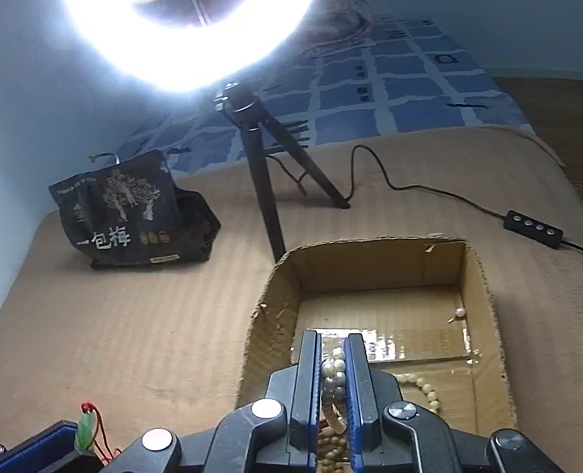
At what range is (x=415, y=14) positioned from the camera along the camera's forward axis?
124.3cm

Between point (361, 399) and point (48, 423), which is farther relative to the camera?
point (48, 423)

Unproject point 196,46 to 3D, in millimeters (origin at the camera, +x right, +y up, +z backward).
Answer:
(-90, 174, -281)

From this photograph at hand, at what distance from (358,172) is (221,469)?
45.9cm

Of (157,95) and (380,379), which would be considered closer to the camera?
(380,379)

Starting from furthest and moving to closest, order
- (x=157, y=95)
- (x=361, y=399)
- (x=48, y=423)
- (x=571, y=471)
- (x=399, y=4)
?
(x=399, y=4) > (x=157, y=95) > (x=48, y=423) > (x=571, y=471) > (x=361, y=399)

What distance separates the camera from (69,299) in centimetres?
46.9

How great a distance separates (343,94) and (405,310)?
1.906ft

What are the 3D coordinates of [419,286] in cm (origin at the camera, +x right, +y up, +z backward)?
(12.0, -4.7, -31.2)

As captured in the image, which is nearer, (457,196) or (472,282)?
(472,282)

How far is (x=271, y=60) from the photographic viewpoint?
3.364 ft

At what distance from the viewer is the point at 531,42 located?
118.0 cm

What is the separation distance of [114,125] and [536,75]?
1.818m

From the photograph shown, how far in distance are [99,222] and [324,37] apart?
0.865 metres

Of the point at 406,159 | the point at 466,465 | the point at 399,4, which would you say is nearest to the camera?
the point at 466,465

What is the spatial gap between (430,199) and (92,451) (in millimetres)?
414

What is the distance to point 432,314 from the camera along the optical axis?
28.8 centimetres

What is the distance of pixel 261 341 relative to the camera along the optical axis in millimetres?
271

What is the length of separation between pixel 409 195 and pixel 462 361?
23.1cm

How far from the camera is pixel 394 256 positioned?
296mm

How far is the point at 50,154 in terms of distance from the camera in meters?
0.697

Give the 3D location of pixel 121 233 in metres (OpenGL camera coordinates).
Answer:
(-0.234, 0.006, -0.442)

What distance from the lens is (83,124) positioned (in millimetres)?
801
